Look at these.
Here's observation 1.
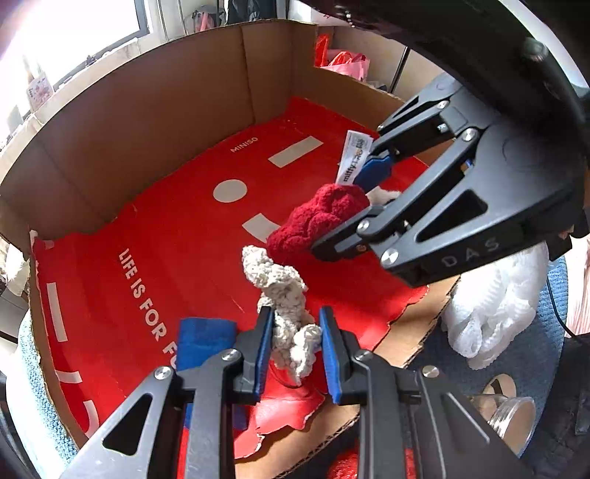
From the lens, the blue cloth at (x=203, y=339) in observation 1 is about 12.2 centimetres away.
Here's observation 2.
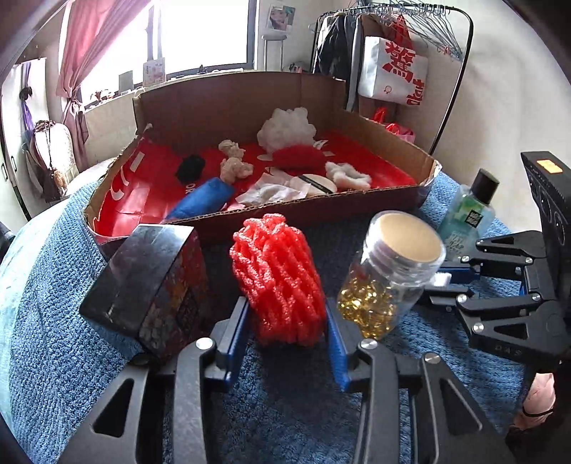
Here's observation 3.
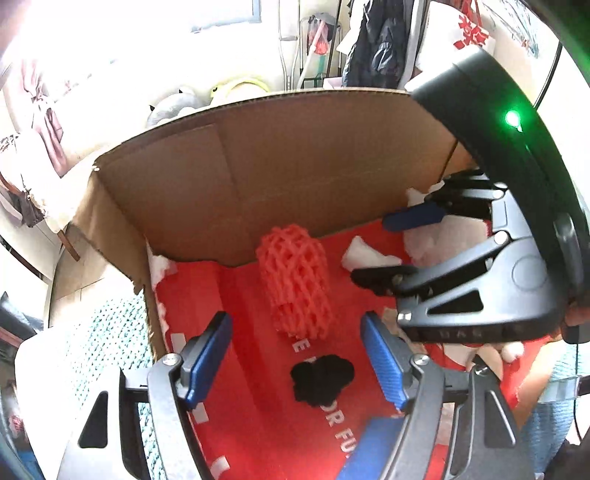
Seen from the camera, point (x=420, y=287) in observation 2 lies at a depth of 8.6 centimetres.
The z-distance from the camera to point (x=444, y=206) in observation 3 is 13.3 centimetres.
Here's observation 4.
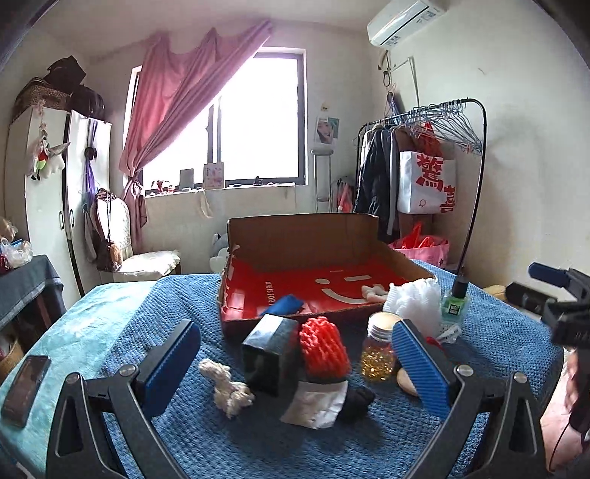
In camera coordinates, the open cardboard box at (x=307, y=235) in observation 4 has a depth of 55.8 centimetres.
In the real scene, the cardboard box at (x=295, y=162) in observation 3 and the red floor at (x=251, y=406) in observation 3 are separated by 15.9 centimetres, point to point.
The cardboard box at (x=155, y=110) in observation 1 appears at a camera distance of 14.5 centimetres.
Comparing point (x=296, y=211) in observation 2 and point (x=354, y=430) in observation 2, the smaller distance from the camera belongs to point (x=354, y=430) in observation 2.
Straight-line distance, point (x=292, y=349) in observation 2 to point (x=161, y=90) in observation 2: 39.4 centimetres.
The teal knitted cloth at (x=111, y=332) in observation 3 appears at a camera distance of 15.5 centimetres.
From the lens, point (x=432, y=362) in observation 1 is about 13.3 centimetres away.
